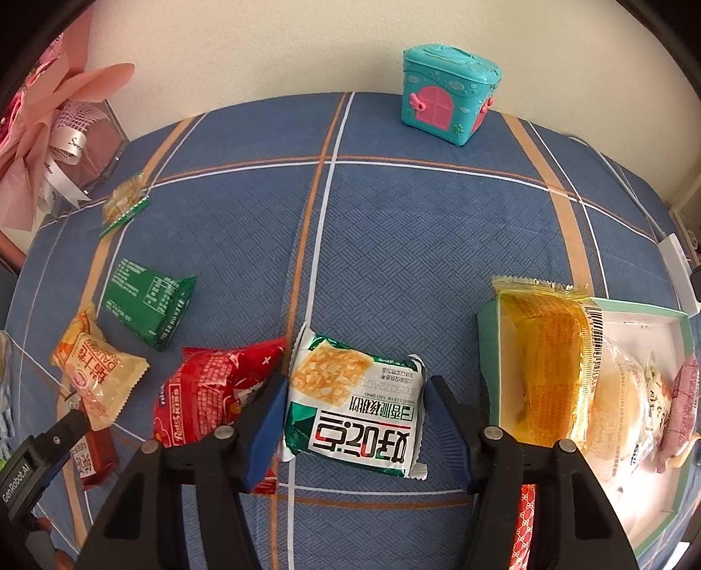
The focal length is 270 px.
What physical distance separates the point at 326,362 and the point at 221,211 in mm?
147

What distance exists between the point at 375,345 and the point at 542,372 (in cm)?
8.7

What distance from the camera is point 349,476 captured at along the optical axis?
12.0 centimetres

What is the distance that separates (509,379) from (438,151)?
0.195 meters

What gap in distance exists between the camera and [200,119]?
25.1 centimetres

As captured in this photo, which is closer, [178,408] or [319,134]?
[178,408]

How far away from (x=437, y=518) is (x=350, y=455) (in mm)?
71

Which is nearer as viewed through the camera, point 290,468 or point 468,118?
point 290,468

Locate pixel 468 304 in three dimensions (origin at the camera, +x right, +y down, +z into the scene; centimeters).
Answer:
(6.7, -0.3, 15.0)

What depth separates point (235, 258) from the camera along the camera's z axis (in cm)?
16.5

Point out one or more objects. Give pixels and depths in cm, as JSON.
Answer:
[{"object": "blue plaid cloth", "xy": [415, 246], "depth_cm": 16.4}, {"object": "box", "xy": [488, 334], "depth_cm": 12.7}, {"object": "red snack bag", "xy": [210, 389], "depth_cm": 9.4}, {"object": "green-and-white cracker packet", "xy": [356, 405], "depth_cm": 10.9}]

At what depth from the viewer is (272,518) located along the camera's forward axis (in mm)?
110

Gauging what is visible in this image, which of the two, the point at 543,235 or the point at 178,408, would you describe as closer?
the point at 178,408

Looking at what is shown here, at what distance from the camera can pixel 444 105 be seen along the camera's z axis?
0.575 feet

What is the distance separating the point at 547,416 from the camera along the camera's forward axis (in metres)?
0.088

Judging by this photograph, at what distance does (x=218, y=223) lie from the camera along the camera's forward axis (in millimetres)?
176

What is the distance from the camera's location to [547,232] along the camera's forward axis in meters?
0.168

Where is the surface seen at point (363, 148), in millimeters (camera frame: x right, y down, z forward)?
(7, -135, 200)
